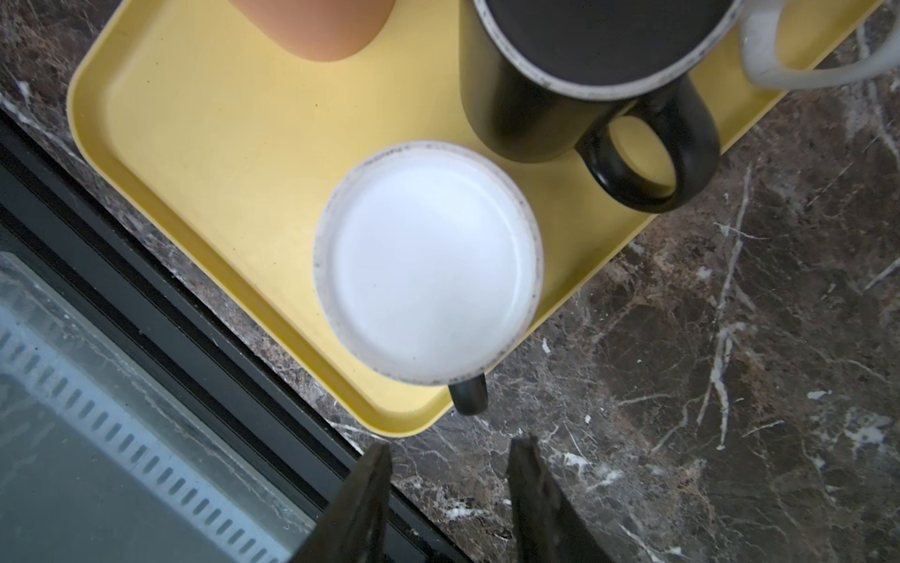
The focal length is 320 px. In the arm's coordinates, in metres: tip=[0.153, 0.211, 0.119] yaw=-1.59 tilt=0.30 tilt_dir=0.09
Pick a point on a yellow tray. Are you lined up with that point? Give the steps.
Yellow tray: pixel (226, 132)
Going straight down, the gripper lands at: (451, 330)
Offset right in the picture ≈ -0.131 m
Offset up in the picture ≈ 0.113 m
Picture right, in the arm's axes = (cos(yaw), sin(yaw)) = (cos(-1.59), sin(-1.59)) = (-0.019, -1.000)
Picture up, in the arm's axes = (-sin(yaw), cos(yaw)) = (1.000, -0.019)
Move = offset right · picture right + offset up · picture up = -0.131 · (-0.019, -1.000) + 0.113 · (1.000, -0.019) = (0.115, 0.129) m
New position = tip + move = (0.153, 0.211) + (0.115, 0.129) = (0.268, 0.340) m
Distance to move = √(0.115² + 0.129²) = 0.173 m
Lined up (within 0.02 m)? 0.173 ≥ 0.02, so no
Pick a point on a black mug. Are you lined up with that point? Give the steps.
Black mug: pixel (564, 65)
Going straight down, the gripper lands at: (451, 330)
Offset right in the picture ≈ 0.032 m
Offset up in the picture ≈ 0.105 m
Picture right, in the arm's axes = (cos(yaw), sin(yaw)) = (cos(-1.59), sin(-1.59)) = (-0.019, -1.000)
Picture up, in the arm's axes = (-sin(yaw), cos(yaw)) = (1.000, -0.019)
Move = offset right · picture right + offset up · picture up = 0.032 · (-0.019, -1.000) + 0.105 · (1.000, -0.019) = (0.104, -0.034) m
New position = tip + move = (0.153, 0.211) + (0.104, -0.034) = (0.257, 0.177) m
Distance to move = √(0.104² + (-0.034)²) = 0.109 m
Lined up (within 0.02 m)? 0.109 ≥ 0.02, so no
